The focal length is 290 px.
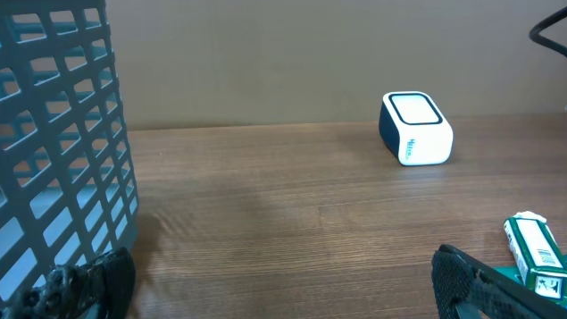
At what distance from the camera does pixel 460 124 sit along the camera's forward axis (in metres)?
0.611

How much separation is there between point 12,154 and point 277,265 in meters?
0.232

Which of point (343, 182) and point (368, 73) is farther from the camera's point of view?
point (368, 73)

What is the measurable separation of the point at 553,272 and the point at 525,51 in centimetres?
53.8

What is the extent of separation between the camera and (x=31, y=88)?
0.164 metres

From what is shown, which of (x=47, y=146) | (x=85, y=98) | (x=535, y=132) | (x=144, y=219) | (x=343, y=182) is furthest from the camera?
(x=535, y=132)

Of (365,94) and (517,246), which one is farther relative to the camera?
(365,94)

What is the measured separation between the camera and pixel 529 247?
271 millimetres

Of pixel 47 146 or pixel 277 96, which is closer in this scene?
pixel 47 146

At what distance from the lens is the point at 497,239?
32.7 cm

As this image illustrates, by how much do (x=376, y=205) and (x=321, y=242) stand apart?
0.102 metres

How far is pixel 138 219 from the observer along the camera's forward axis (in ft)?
1.211

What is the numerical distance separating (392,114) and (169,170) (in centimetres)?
37.6

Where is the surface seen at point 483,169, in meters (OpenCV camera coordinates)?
(0.319, 0.016, 0.456)

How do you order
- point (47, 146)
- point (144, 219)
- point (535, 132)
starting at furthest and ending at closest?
point (535, 132)
point (144, 219)
point (47, 146)

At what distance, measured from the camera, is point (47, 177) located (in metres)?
0.180

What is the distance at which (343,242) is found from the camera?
329 millimetres

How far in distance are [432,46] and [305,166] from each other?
365 mm

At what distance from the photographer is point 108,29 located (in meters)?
0.256

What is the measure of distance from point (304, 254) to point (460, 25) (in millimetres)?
538

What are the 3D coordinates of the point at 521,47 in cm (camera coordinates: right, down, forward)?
(48.4, -22.7, 58.1)

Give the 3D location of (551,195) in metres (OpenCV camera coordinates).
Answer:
(0.373, 0.050, 0.396)

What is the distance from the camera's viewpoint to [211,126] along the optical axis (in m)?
0.628
